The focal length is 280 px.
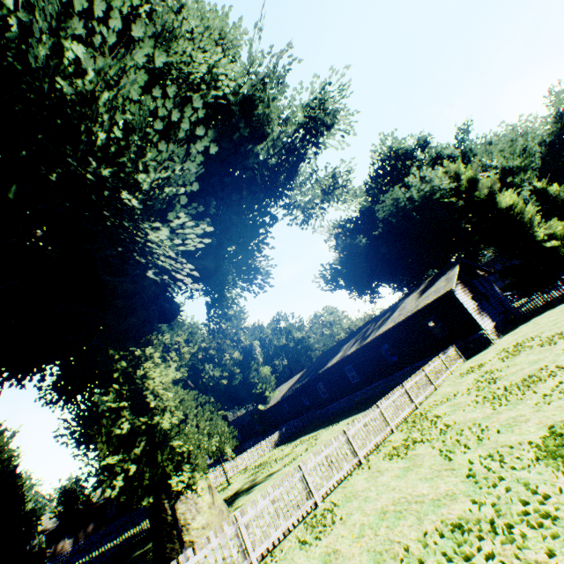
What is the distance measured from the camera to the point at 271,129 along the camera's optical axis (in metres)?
25.1

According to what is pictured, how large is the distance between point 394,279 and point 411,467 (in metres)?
30.6

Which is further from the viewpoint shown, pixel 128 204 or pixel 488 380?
pixel 488 380

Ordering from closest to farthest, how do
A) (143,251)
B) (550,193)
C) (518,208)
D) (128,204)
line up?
(128,204), (143,251), (518,208), (550,193)

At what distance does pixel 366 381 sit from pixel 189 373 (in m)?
32.6

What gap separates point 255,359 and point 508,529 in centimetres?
4830

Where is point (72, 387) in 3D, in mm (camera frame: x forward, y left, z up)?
(21656, 16073, -8087)

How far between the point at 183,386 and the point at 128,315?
36480 mm

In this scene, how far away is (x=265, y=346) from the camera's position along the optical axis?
58625 millimetres

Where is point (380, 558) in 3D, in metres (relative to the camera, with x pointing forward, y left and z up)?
(5.11, -1.78, -5.01)

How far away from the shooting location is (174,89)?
32.7 ft

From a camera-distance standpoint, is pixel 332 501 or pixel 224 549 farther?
pixel 332 501

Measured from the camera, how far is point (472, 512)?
4.95 metres

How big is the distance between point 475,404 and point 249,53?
2694cm

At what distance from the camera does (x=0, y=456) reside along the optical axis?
27.5 metres

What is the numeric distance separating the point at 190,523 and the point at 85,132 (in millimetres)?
15030

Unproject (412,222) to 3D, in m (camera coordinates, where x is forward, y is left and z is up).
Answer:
(34.75, -16.13, 7.33)

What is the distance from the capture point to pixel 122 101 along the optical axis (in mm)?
9164

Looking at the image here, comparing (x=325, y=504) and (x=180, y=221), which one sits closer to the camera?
(x=325, y=504)

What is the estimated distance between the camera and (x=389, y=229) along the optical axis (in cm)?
3494

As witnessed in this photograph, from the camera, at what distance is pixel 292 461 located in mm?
18406

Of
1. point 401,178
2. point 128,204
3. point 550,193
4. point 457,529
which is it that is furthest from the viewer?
point 550,193

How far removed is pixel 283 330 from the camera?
62.9 metres
